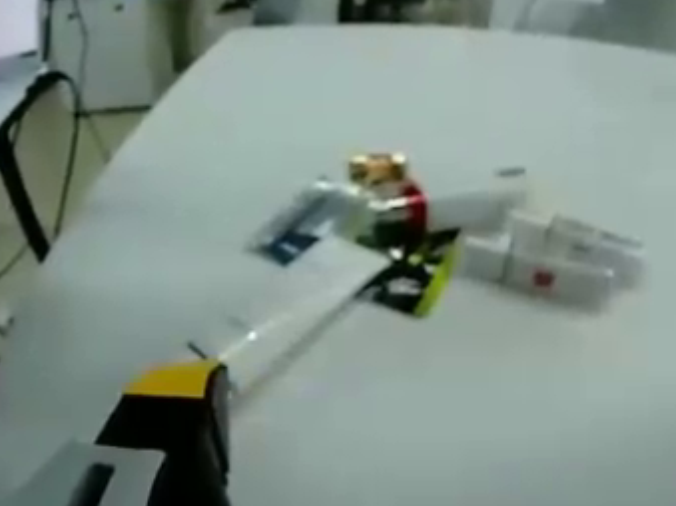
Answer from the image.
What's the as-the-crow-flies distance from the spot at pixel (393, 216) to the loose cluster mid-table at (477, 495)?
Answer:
0.215m
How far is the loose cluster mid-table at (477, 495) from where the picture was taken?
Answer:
It's 0.192m away.
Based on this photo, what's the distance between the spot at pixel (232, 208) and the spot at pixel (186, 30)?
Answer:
2.642m or so.
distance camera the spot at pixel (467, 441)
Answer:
0.218m.
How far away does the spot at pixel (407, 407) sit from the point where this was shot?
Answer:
The camera is 0.240m from the spot at pixel (407, 407).
